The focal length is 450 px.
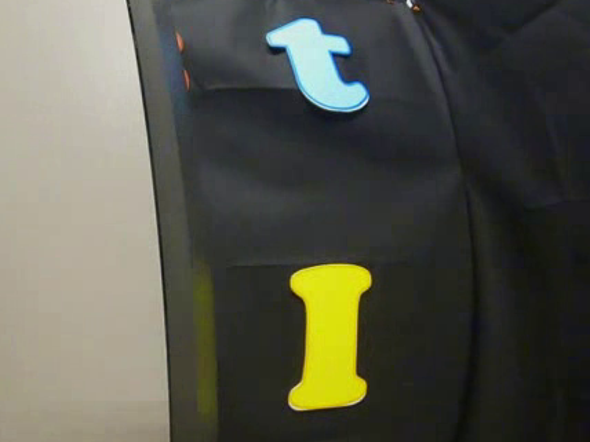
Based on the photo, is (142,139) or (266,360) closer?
(142,139)

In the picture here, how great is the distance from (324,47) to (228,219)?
0.502m

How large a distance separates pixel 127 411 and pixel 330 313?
650 mm

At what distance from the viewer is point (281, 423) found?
788mm

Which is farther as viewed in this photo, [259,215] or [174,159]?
[259,215]

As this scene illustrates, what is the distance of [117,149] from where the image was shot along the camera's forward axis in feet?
0.769

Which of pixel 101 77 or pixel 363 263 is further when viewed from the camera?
pixel 363 263

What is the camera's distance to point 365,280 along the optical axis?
0.862 metres

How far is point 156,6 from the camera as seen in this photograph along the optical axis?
0.274m

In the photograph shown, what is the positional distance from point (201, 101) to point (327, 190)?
0.316 metres

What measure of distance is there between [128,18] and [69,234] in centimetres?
17.0

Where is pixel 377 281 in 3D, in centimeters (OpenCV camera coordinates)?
(17.0, 12.7, 86.6)

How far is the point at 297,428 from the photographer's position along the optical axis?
2.601ft

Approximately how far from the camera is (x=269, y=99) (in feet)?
2.886

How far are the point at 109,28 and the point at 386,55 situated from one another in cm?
84.9

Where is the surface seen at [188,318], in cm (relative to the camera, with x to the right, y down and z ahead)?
(-5.6, 6.0, 22.7)

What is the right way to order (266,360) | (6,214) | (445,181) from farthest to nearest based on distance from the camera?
(445,181)
(266,360)
(6,214)

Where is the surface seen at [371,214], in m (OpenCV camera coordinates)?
(0.158, -0.018, 0.882)

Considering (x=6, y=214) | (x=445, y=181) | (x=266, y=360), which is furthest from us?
(x=445, y=181)

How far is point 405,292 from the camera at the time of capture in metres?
0.875

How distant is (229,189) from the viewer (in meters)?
0.833

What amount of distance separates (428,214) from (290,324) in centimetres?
38.9

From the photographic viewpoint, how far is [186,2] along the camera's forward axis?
0.901 metres
